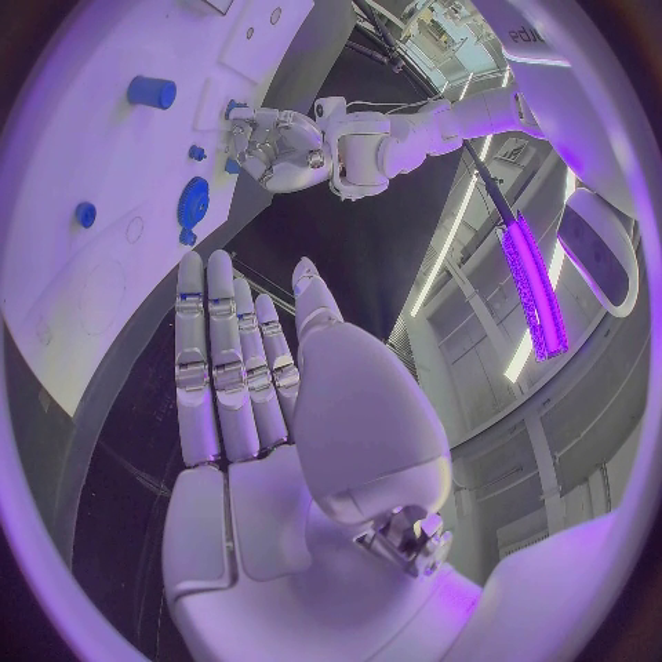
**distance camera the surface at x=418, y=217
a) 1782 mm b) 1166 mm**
b) 1166 mm

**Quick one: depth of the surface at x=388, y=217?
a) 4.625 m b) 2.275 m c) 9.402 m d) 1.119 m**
d) 1.119 m

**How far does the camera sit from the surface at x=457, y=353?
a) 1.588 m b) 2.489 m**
b) 2.489 m

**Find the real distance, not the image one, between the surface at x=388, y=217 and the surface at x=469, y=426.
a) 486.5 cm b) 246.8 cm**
b) 246.8 cm

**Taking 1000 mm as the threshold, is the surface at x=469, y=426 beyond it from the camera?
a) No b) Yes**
b) Yes

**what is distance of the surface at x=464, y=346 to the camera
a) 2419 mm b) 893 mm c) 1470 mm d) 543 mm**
a) 2419 mm

